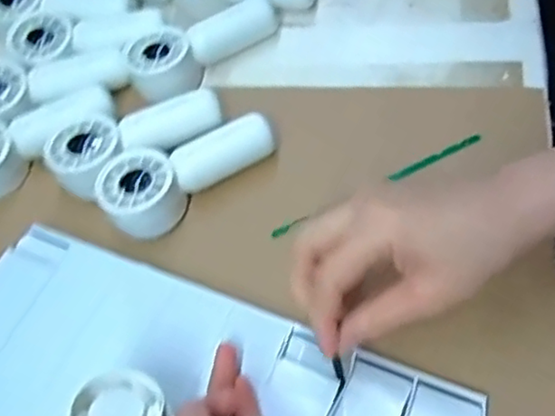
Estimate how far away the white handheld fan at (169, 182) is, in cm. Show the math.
Endpoints: (112, 224), (257, 113)
Real size: about 11.8 cm
Size in pixels = sqrt((257 - 112)^2 + (224 - 113)^2) = 183 px
Focal length: about 630 px
Distance = focal length * real size / size in pixels = 630 * 11.8 / 183 = 40.6 cm
